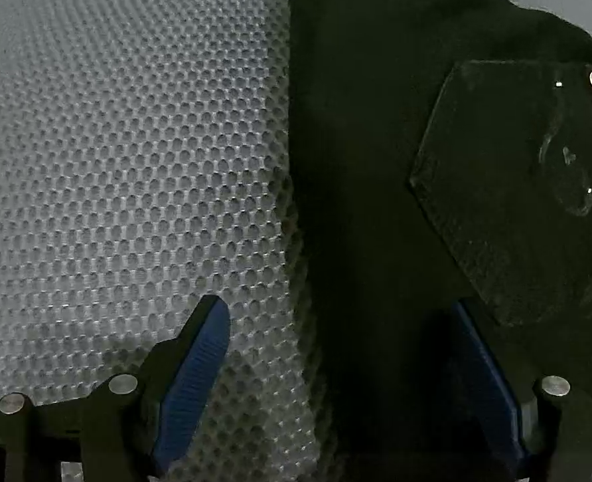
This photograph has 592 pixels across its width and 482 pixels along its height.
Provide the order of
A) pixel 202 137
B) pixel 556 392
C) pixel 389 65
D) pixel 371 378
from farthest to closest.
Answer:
pixel 202 137 → pixel 389 65 → pixel 371 378 → pixel 556 392

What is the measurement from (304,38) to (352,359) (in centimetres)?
11.4

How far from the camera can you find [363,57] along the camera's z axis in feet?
0.448

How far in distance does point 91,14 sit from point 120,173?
0.297 feet

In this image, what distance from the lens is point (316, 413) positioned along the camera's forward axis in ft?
0.462

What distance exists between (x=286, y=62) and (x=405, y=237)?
4.15 inches

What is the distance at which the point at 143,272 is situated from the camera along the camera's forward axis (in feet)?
0.461

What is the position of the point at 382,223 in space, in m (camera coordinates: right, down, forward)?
(0.026, -0.005, 0.121)

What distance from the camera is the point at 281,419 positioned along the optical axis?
138 millimetres

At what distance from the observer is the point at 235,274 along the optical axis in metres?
0.148

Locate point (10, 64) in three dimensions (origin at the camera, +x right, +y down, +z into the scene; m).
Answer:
(-0.138, -0.077, 0.145)

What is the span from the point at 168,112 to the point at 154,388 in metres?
0.116

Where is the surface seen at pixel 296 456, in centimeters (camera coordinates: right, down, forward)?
(-0.1, 7.9, 13.5)

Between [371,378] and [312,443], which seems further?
[312,443]

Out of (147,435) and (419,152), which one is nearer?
(147,435)

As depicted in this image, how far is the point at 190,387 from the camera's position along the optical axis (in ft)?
0.301

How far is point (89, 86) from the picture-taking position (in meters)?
0.151

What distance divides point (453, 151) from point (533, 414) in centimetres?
9.0

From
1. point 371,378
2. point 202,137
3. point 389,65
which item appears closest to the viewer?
point 371,378

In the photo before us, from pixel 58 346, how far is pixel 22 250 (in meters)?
0.038

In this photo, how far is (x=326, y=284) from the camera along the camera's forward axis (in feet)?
0.406

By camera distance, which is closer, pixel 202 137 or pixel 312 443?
pixel 312 443

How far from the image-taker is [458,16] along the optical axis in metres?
0.142
